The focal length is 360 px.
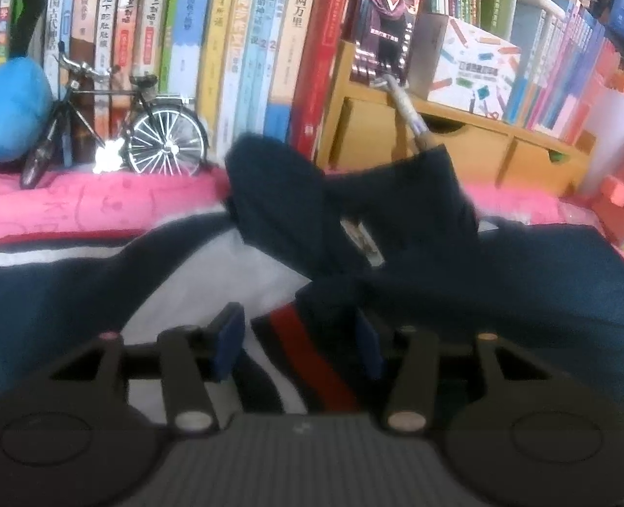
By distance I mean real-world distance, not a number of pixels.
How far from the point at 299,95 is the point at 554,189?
427mm

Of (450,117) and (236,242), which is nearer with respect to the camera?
(236,242)

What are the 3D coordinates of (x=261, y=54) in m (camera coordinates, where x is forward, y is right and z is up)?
(0.284, -0.044, 0.174)

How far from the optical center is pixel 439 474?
0.047 metres

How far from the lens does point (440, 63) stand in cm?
31.3

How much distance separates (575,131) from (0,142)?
2.441ft

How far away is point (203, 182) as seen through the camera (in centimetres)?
27.0

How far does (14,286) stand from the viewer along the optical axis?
0.413ft

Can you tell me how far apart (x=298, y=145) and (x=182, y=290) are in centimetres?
20.3

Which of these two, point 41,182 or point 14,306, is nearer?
point 14,306

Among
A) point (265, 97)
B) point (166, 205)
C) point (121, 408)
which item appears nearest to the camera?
point (121, 408)

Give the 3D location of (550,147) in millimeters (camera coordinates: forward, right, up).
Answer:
(430, 348, 147)

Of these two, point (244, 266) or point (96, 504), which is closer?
point (96, 504)

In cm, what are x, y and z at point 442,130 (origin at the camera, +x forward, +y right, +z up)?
(35.4, 14.0, 12.9)

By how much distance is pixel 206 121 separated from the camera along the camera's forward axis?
311mm

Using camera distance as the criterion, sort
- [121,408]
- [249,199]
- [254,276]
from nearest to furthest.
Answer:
[121,408], [254,276], [249,199]

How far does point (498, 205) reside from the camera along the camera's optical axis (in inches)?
14.91

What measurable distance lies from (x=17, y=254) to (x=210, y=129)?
8.57 inches

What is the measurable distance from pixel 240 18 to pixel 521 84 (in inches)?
14.04

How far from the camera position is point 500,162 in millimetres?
404

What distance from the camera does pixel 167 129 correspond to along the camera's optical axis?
260mm

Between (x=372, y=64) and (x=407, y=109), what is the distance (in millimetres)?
60

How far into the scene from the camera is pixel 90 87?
23.1cm
